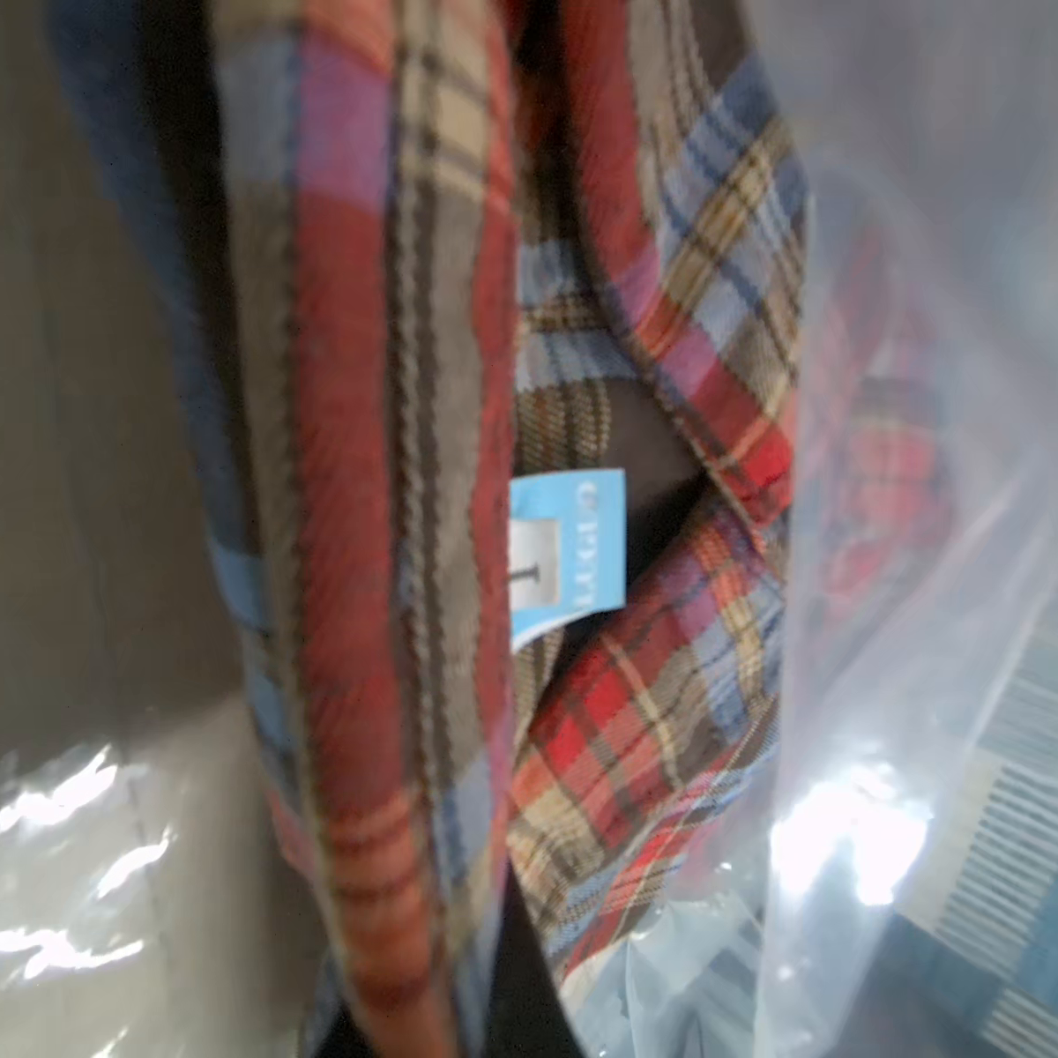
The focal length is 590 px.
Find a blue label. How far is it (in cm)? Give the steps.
Position in the image: (569, 560)
Endpoints: (568, 471), (568, 624)
Apparent size = 624 - 471 = 153 px
Physical size: about 2.6 cm
Depth = focal length * physical size / apparent size = 590 * 2.6 / 153 = 10.0 cm
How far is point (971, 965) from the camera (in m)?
0.616
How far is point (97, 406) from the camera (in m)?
0.078
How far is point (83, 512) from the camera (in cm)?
8.0
